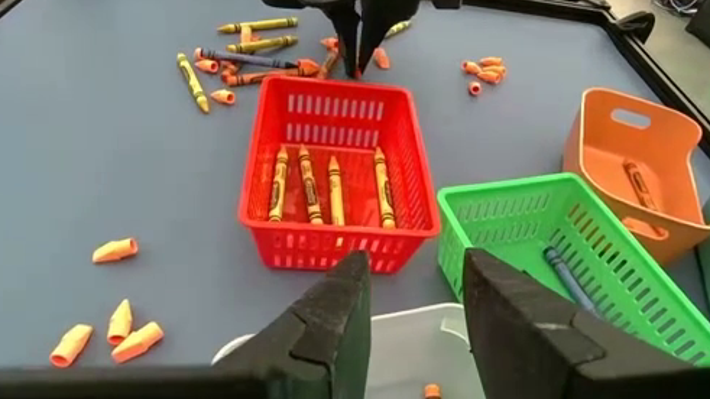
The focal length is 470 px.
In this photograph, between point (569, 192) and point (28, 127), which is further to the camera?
point (28, 127)

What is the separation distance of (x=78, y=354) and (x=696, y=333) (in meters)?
0.328

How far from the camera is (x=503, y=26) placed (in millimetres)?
630

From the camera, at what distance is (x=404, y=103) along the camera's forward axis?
36.0 centimetres

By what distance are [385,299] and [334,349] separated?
237 millimetres

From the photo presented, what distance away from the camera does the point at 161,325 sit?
0.265m

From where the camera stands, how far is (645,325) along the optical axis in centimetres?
27.0

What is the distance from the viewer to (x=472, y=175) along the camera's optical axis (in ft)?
1.292

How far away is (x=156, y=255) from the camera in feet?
0.978

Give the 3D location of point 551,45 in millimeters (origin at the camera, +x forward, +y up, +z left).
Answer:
(609, 203, -260)

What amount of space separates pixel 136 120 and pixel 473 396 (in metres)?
0.328

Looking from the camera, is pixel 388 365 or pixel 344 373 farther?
pixel 388 365

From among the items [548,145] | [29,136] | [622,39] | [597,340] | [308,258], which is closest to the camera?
[597,340]

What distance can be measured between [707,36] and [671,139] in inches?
147.01

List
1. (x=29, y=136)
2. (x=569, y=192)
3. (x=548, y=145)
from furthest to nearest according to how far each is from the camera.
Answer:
1. (x=548, y=145)
2. (x=29, y=136)
3. (x=569, y=192)

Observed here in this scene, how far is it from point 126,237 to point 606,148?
0.413 m

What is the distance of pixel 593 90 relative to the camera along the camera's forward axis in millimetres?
403

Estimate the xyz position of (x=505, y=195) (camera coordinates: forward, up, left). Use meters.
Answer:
(0.304, 0.002, -0.099)

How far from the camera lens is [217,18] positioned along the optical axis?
53.3 centimetres

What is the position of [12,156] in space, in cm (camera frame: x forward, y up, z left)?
(34.2, 3.1, 24.6)

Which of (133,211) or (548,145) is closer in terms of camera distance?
(133,211)

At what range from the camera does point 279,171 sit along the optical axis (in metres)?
0.354

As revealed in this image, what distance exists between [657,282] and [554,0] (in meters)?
0.548
